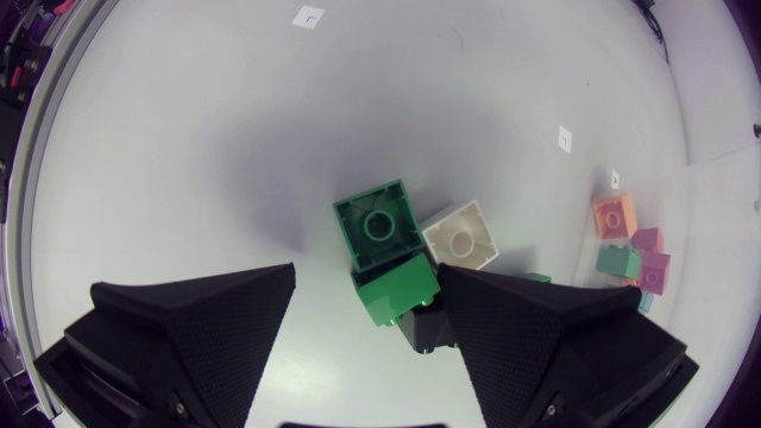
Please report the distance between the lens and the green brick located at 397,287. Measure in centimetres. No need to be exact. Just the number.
11

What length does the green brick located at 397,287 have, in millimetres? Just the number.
32

